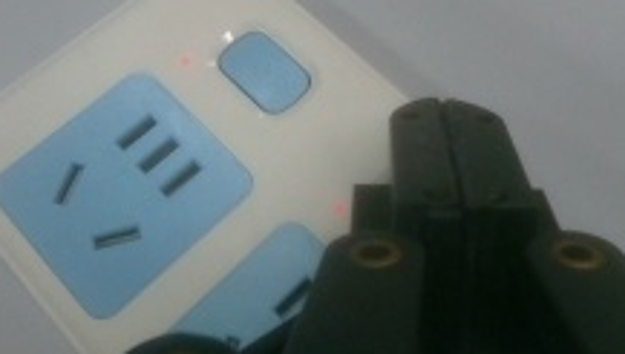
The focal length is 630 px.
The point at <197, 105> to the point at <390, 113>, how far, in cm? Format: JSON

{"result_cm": 3.6}

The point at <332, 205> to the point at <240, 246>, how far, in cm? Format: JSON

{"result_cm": 1.7}

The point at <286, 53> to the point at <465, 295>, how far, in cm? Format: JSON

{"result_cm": 6.3}

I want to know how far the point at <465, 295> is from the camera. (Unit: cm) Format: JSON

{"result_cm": 8.0}

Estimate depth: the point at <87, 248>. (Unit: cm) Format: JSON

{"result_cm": 11.1}

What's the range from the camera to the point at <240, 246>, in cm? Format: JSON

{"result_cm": 11.0}

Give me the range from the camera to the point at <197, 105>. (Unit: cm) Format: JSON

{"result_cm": 11.9}

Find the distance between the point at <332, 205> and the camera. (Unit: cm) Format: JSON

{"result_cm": 11.2}

